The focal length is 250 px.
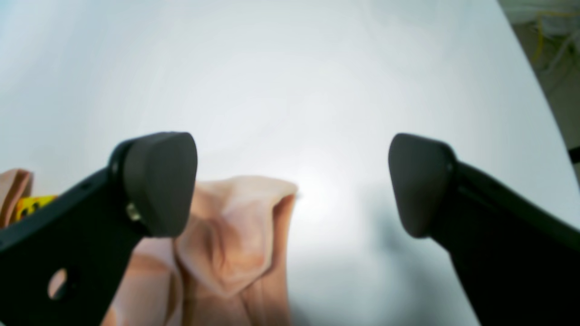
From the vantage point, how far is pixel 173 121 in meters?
0.237

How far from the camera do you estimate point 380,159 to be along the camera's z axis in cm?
21.9
